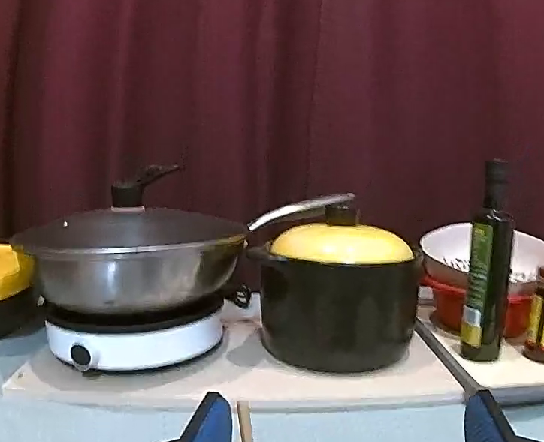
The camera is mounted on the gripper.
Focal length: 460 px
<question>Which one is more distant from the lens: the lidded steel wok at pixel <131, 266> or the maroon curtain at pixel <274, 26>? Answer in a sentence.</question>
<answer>Comparing how far the lidded steel wok at pixel <131, 266> and the maroon curtain at pixel <274, 26> are from the camera, the farther is the maroon curtain.</answer>
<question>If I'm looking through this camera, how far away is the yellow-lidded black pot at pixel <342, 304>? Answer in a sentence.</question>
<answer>The camera is separated from the yellow-lidded black pot at pixel <342, 304> by 54.8cm.</answer>
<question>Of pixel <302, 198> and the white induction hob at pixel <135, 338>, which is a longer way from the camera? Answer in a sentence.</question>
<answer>Checking pixel <302, 198> against the white induction hob at pixel <135, 338>, the farther from the camera turns out to be pixel <302, 198>.</answer>
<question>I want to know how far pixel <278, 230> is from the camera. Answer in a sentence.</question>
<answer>Pixel <278, 230> is at a depth of 73.1cm.</answer>
